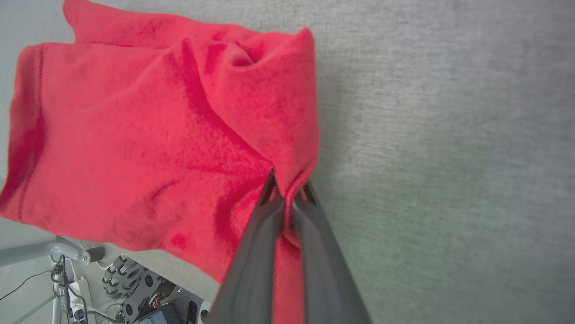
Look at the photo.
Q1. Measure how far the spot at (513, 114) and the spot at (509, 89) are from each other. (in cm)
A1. 1.0 cm

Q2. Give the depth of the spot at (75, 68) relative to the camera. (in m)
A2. 0.162 m

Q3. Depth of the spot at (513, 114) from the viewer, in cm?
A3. 8.4 cm

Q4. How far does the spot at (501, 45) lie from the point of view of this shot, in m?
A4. 0.085 m

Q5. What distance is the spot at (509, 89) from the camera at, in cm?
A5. 8.4 cm

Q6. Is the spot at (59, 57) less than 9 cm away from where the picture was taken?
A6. no

